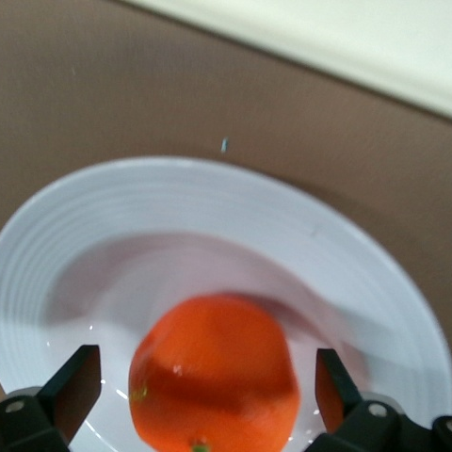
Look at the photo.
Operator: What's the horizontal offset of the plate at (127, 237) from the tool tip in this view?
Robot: Left 3.3 cm
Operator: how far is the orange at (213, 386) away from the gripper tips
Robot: 2.7 cm
